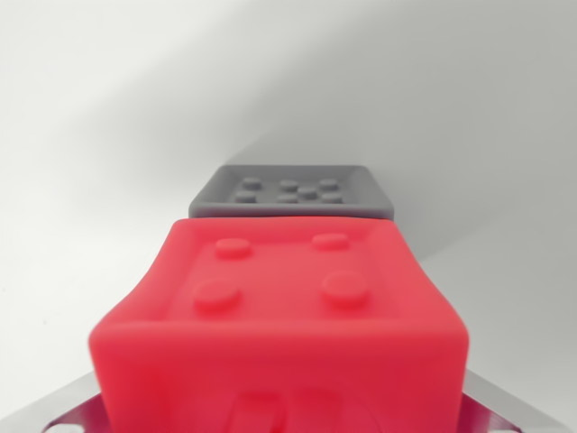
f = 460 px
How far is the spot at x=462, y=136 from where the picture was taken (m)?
0.164 meters.
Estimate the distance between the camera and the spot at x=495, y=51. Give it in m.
0.155 meters.
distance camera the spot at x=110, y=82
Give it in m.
0.159 meters.
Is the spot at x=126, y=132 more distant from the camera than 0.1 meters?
Yep.
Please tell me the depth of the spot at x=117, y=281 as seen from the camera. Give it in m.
0.181 meters.
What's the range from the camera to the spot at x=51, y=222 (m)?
0.174 meters.
